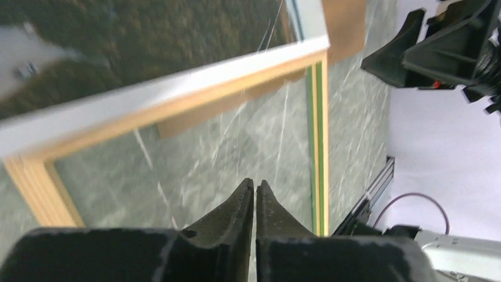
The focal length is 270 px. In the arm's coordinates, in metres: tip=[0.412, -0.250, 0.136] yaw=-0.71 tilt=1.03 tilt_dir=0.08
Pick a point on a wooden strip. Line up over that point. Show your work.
Wooden strip: at (36, 179)
Spot straight below the gripper: (148, 150)
Gap right in the image ~ -0.079 m
Gap up in the image ~ 0.000 m
Image right, in the arm's axes = (cos(yaw), sin(yaw)) = (cos(-0.71), sin(-0.71)) = (0.758, -0.652)
Image up, in the arm's axes = (-sin(yaw), cos(yaw)) = (0.652, 0.758)
Move = gap right * image right + gap up * image up = -0.079 * (0.758, -0.652) + 0.000 * (0.652, 0.758) = (-0.060, 0.052) m
Goal = tip + move = (0.412, -0.250) + (-0.060, 0.052) = (0.352, -0.198) m
Distance to move = sqrt((-0.060)**2 + 0.052**2) = 0.079 m
Lined up before the move (within 0.02 m)? 0.079 >= 0.02, so no
